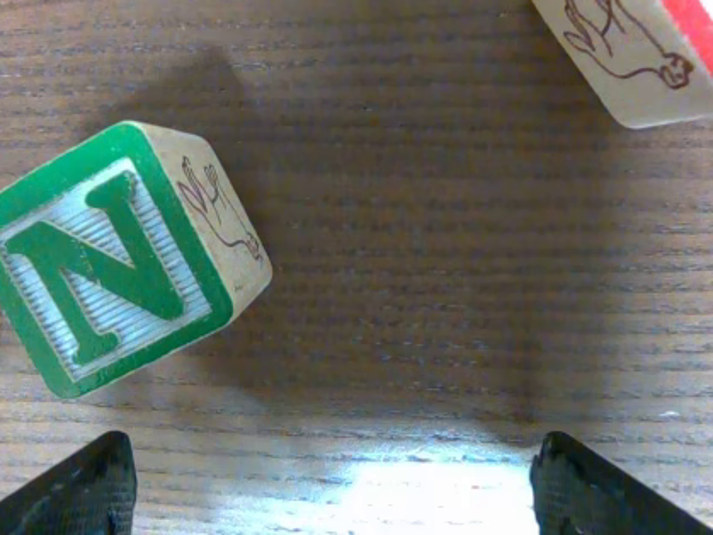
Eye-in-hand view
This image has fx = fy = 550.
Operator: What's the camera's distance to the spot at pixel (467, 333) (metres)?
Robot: Relative to the camera, the spot at pixel (467, 333) sits at a depth of 0.10 m.
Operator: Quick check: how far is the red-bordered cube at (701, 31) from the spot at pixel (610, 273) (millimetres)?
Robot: The distance separating the red-bordered cube at (701, 31) and the spot at pixel (610, 273) is roughly 45 mm.
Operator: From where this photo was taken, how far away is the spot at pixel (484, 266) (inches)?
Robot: The z-distance from the camera to the spot at pixel (484, 266) is 4 in.
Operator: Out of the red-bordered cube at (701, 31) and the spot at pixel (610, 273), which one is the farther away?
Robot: Of the red-bordered cube at (701, 31) and the spot at pixel (610, 273), the more remote from the camera is the spot at pixel (610, 273).
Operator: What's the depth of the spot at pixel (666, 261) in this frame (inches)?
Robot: From where the picture was taken, the spot at pixel (666, 261) is about 4 in away.
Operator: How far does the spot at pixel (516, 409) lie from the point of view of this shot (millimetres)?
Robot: The spot at pixel (516, 409) lies at roughly 104 mm from the camera.
